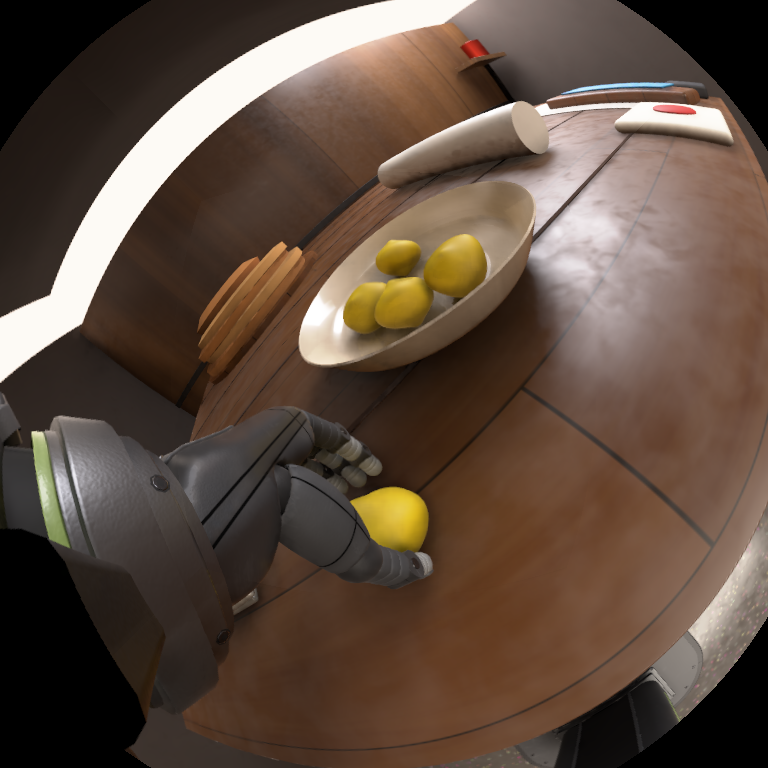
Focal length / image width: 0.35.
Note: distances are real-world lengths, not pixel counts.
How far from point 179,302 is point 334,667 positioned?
1749 mm

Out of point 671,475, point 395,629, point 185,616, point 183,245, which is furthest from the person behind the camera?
point 183,245

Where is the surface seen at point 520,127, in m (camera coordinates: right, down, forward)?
(0.231, -0.435, 0.268)

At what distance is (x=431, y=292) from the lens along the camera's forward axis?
216 mm

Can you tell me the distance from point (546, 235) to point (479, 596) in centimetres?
28.1

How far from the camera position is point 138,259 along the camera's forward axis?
3.220 ft

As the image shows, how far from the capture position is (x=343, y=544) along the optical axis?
0.230ft

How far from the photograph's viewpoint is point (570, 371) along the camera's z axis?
12.7 cm

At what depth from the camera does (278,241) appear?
132.0 cm

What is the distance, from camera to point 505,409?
0.14m

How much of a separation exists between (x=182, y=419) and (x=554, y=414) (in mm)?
1954

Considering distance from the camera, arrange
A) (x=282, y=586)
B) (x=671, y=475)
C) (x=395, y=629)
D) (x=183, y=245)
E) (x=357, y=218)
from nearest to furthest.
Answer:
(x=671, y=475)
(x=395, y=629)
(x=282, y=586)
(x=357, y=218)
(x=183, y=245)

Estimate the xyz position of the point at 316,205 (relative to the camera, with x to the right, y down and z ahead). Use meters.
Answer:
(-0.391, -1.033, 1.298)

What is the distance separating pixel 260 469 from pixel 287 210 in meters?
1.64

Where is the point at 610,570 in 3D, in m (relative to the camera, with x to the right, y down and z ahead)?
(0.094, 0.077, 0.064)

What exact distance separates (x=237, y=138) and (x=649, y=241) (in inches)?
70.84

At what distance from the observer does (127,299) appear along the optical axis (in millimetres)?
1044

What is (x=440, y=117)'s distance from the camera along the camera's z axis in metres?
1.21

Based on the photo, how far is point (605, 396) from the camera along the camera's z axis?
0.349ft

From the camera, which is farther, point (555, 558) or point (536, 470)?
point (536, 470)

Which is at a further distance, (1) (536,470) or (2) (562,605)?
(1) (536,470)

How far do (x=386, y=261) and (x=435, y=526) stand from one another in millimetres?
259

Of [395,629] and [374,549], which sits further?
[395,629]
